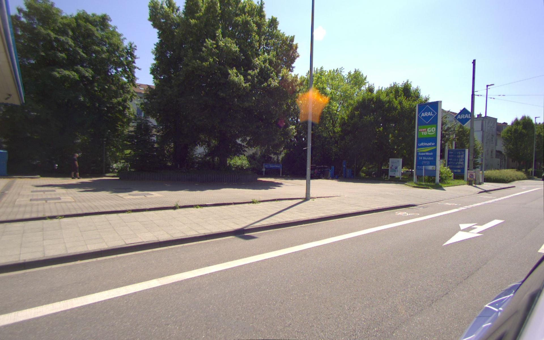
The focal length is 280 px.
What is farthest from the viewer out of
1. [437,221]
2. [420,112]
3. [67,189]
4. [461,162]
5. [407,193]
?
[461,162]

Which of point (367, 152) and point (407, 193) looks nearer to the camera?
point (407, 193)

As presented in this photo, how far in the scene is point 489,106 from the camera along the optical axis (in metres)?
29.5

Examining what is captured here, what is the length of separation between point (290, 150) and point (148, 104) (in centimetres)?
2296

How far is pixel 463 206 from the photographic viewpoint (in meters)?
12.0

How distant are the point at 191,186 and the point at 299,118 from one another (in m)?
27.4

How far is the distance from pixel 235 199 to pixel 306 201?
115 inches

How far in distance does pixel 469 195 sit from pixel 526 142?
142 feet

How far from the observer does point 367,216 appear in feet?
30.8

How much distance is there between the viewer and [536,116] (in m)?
48.1

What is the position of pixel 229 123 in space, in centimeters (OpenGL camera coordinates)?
(-272, 293, -1969)

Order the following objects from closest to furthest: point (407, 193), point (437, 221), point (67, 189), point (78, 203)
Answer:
point (437, 221)
point (78, 203)
point (67, 189)
point (407, 193)

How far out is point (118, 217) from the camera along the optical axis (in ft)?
22.6

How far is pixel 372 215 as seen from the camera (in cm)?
968

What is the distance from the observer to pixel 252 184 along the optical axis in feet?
68.6

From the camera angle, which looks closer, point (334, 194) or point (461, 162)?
point (334, 194)

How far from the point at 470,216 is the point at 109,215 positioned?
36.5 feet

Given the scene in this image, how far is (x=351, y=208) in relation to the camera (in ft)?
33.8

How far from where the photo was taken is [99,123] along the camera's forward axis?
25.3 m

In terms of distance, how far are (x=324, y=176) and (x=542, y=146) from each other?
46957mm

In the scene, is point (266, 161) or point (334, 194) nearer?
point (334, 194)

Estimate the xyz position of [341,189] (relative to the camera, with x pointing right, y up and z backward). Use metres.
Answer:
(4.68, -1.36, -17.93)

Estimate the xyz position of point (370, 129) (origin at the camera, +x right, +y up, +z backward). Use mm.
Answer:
(11810, 4156, -32609)
